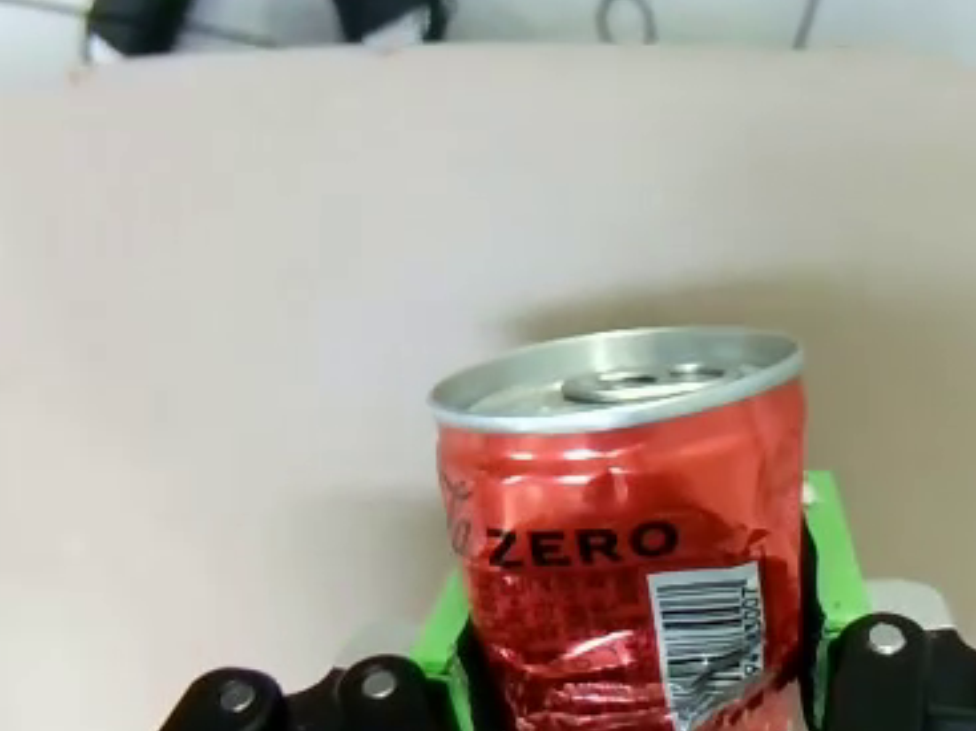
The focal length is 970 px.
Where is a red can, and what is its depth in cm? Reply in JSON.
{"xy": [620, 466], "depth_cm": 10.9}
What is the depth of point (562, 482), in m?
0.110
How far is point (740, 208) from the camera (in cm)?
14.9
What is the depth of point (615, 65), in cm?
14.7
